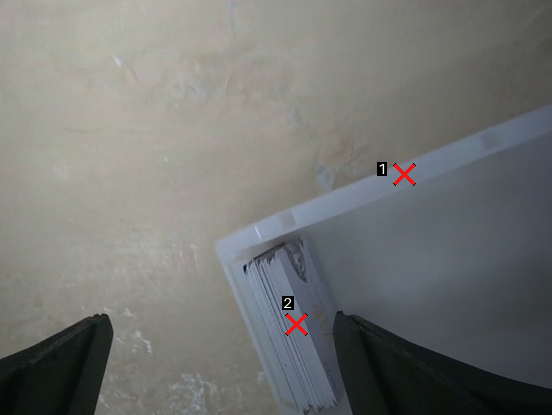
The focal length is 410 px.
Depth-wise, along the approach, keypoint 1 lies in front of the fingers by 110 millimetres.
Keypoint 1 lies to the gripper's right.
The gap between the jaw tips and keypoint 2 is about 80 millimetres.
